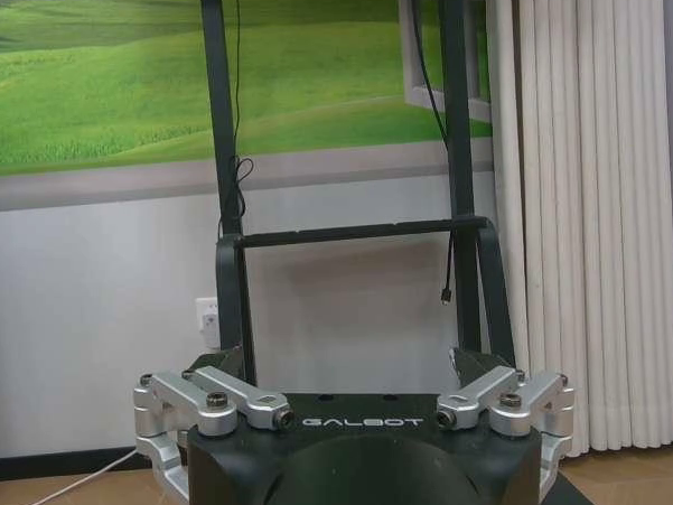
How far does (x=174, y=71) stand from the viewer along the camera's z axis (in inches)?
40.58

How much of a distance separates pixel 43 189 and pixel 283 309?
652 millimetres

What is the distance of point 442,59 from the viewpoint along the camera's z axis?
98.2 centimetres

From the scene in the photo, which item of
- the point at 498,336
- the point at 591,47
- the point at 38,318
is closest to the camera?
the point at 498,336

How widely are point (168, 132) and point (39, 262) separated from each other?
1.482 ft

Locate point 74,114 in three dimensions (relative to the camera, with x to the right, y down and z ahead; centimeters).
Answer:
(-62.7, -33.0, 102.6)

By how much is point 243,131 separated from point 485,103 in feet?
1.939

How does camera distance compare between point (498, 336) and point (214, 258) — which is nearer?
point (498, 336)

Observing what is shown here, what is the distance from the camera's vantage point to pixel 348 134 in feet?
3.497

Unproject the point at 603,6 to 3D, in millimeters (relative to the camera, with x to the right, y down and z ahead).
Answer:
(562, -521, 936)

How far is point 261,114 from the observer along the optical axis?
1050mm

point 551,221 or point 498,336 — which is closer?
point 498,336

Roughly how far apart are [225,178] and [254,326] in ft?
1.257

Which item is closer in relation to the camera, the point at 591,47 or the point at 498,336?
the point at 498,336

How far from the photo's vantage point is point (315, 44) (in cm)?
104.2

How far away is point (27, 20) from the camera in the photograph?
1.003 meters

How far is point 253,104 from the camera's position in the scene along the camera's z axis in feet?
3.436

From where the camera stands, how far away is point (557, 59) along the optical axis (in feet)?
3.069

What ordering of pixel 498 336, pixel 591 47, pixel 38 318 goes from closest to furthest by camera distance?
1. pixel 498 336
2. pixel 591 47
3. pixel 38 318

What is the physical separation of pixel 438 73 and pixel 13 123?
1.024 m

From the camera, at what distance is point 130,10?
1.014 metres

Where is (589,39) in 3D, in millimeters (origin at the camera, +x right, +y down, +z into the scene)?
(536, -452, 938)

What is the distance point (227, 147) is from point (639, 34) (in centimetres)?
90.4
